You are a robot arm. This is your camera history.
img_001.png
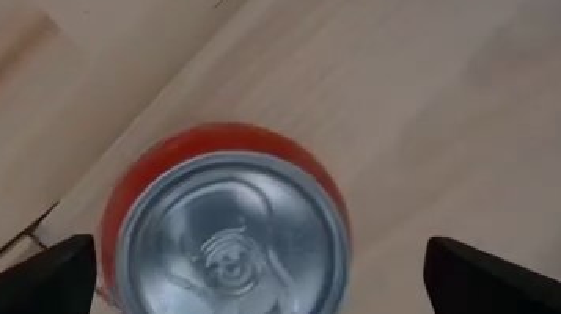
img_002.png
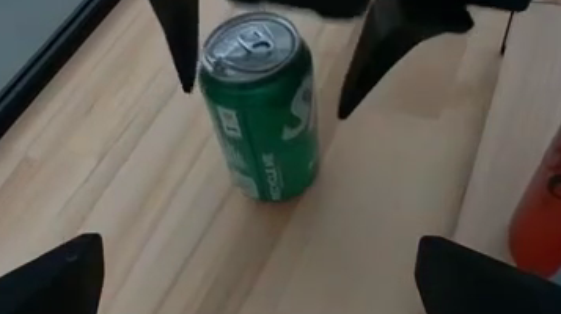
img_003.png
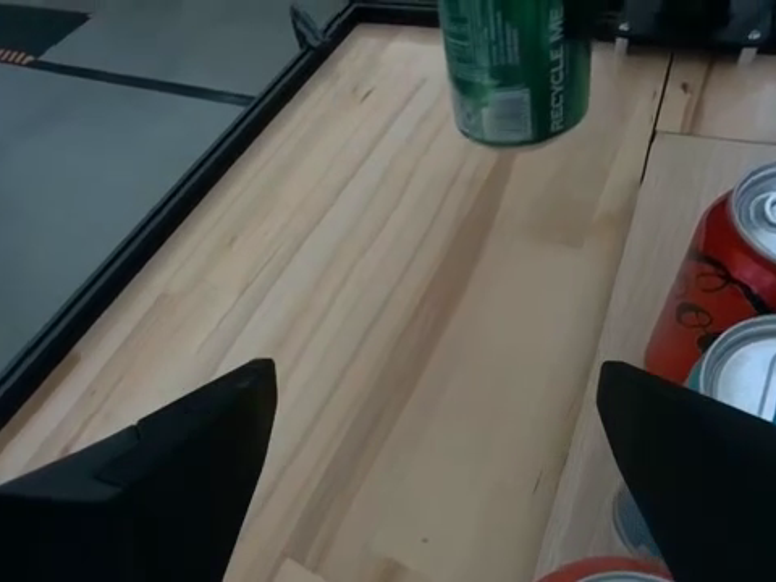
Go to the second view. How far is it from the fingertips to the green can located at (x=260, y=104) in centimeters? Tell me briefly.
From the end effector fingertips to the green can located at (x=260, y=104) it is 17.5cm.

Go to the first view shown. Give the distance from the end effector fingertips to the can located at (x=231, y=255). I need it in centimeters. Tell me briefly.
From the end effector fingertips to the can located at (x=231, y=255) it is 1.1cm.

